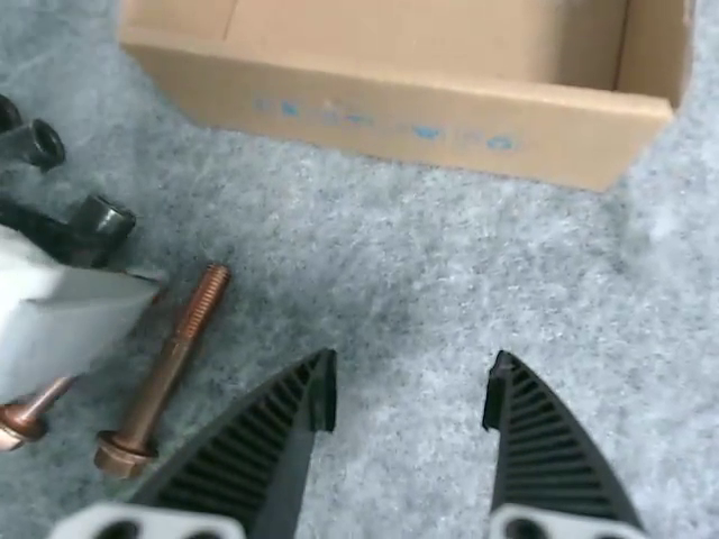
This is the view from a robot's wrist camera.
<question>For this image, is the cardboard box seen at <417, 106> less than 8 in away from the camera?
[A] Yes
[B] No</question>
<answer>A</answer>
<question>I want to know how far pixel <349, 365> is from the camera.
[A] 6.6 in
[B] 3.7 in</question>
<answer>A</answer>
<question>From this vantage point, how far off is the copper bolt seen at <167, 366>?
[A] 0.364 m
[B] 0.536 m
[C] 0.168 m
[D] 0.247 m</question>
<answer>C</answer>
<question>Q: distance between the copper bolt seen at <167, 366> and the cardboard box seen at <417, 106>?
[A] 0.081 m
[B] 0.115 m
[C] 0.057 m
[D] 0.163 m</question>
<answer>B</answer>
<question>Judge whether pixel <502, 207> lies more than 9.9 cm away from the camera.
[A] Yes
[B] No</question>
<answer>A</answer>
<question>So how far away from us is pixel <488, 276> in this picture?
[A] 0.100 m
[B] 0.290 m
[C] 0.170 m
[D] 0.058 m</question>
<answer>C</answer>
